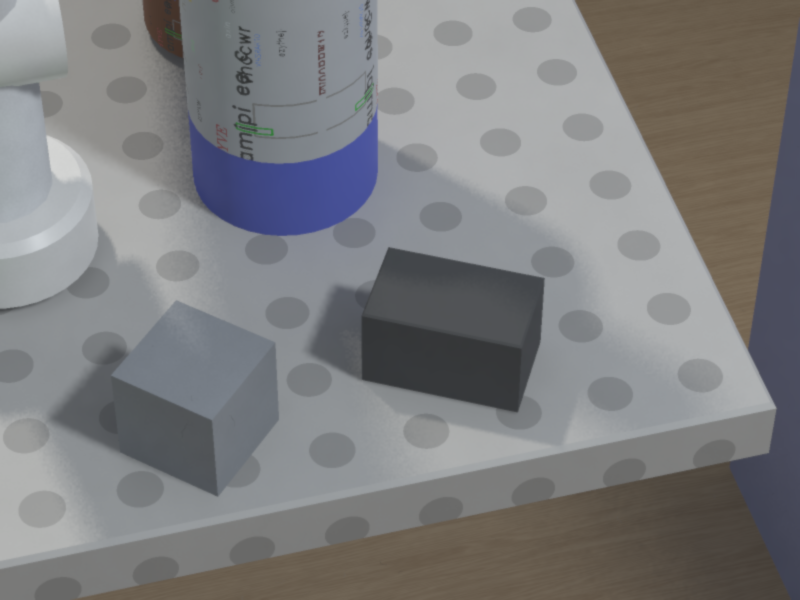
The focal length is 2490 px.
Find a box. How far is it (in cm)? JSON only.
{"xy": [452, 329], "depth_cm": 91.2}
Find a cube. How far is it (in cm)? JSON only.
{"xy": [196, 397], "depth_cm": 88.1}
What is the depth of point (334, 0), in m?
0.919
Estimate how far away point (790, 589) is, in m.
2.016
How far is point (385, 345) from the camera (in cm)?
92.6
